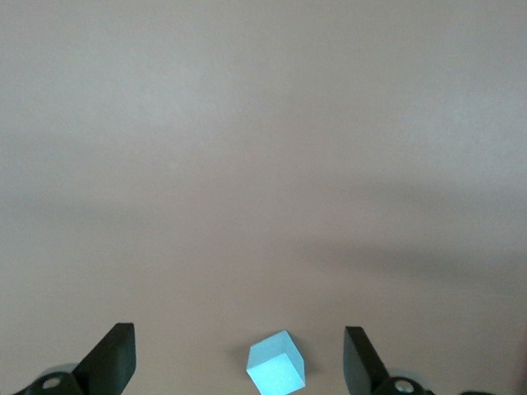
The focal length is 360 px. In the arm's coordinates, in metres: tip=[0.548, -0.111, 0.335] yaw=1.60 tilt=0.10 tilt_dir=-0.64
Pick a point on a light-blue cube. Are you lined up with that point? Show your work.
Light-blue cube: pixel (277, 366)
Going straight down, the gripper lands at: (270, 213)
Gap right in the picture ~ 0.008 m
Gap up in the picture ~ -0.201 m
Picture right, in the arm's axes = (cos(yaw), sin(yaw)) = (cos(1.60), sin(1.60)) = (-0.029, 1.000)
Picture up, in the arm's axes = (-sin(yaw), cos(yaw)) = (-1.000, -0.029)
Move = gap right * picture right + gap up * picture up = 0.008 * (-0.029, 1.000) + (-0.201) * (-1.000, -0.029) = (0.201, 0.014) m
New position = tip + move = (0.548, -0.111) + (0.201, 0.014) = (0.749, -0.097) m
Length of the move = sqrt(0.201**2 + 0.014**2) = 0.201 m
Lined up (within 0.02 m)? 0.201 >= 0.02, so no
